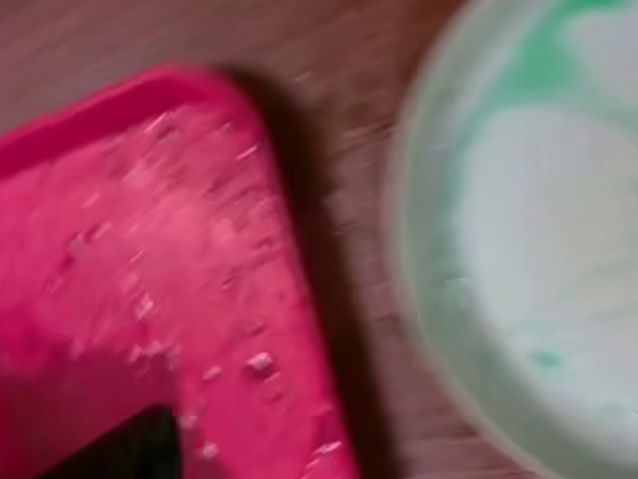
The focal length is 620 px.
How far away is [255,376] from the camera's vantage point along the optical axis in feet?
0.894

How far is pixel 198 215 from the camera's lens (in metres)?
0.278

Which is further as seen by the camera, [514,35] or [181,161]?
[181,161]

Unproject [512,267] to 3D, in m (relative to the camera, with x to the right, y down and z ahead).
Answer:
(0.068, 0.010, 0.213)

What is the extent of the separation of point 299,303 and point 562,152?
0.391 ft

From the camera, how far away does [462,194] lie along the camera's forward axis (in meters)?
0.214

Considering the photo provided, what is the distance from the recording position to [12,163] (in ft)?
1.057

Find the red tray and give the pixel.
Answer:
(56,305)

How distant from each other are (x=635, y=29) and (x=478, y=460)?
0.534 feet

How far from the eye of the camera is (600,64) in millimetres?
189

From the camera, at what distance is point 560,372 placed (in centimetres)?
20.9

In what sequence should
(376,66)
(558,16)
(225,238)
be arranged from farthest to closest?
(225,238) → (376,66) → (558,16)

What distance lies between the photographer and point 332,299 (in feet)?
0.832

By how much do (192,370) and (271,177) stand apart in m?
0.098

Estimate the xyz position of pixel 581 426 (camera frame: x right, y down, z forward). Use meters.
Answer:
(0.090, 0.064, 0.206)

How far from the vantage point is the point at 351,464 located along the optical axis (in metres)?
0.253

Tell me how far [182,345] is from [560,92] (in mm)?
192

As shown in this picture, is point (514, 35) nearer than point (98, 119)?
Yes
